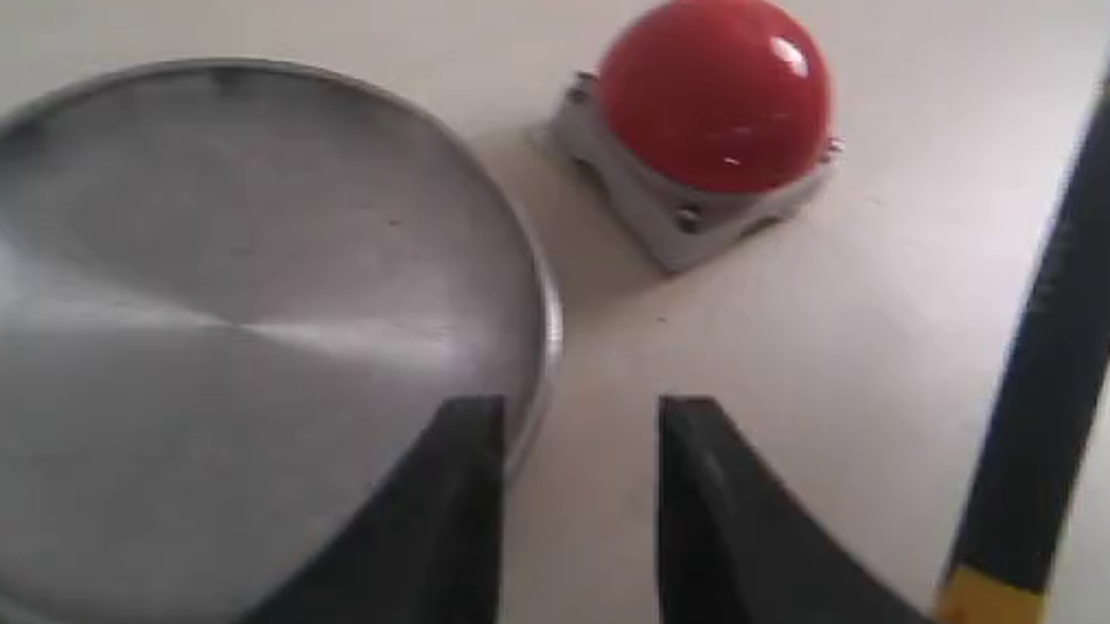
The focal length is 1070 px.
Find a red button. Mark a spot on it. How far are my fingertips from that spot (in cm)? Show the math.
Where the fingertips would meet: at (592, 474), depth ≈ 12.0 cm
Red button: at (717, 84), depth ≈ 37.1 cm
Ahead = object depth − fingertip depth = 37.1 − 12.0 = 25.1 cm
Right of the fingertips ≈ 4.6 cm
Down from the fingertips ≈ -6.7 cm
Straight-line distance = √(ahead² + right² + down²) = √(25.1² + 4.6² + (-6.7)²) = 26.4 cm
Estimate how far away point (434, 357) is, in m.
0.35
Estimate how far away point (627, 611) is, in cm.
31.7
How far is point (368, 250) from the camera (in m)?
0.37
